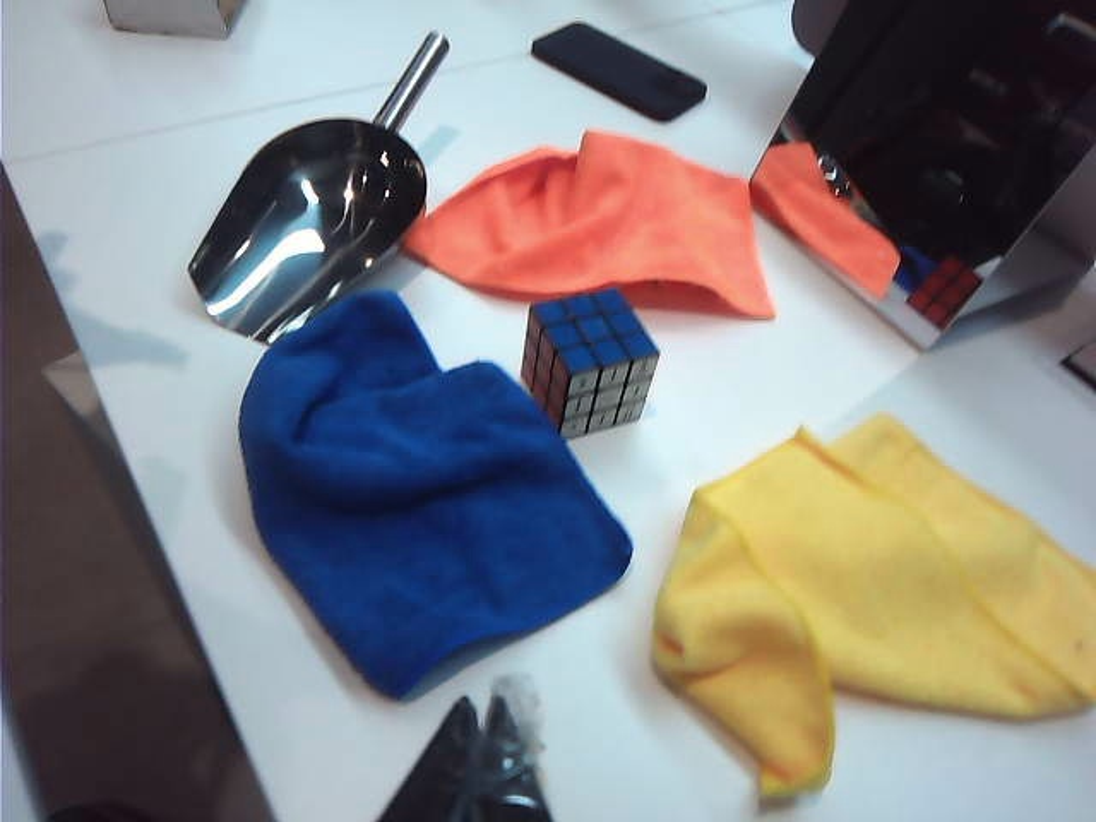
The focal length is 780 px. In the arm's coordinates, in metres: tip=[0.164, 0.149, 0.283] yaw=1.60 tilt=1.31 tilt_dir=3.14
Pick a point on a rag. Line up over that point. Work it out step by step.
Rag: at (420, 487)
Going straight down, the gripper lands: below the picture
Error right in the picture: about -0.034 m
Error up in the picture: about 0.199 m
Picture right, in the arm's axes = (cos(yaw), sin(yaw)) = (cos(1.60), sin(1.60)) = (-0.029, 1.000)
Picture up, in the arm's axes = (-sin(yaw), cos(yaw)) = (-1.000, -0.029)
Move = error right * picture right + error up * picture up = -0.034 * (-0.029, 1.000) + 0.199 * (-1.000, -0.029) = (-0.198, -0.040) m
Goal = tip + move = (0.164, 0.149) + (-0.198, -0.040) = (-0.034, 0.109) m
Distance to move = sqrt((-0.198)^2 + (-0.040)^2) = 0.202 m
Already lined up (within 0.02 m)? 0.202 >= 0.02, so no
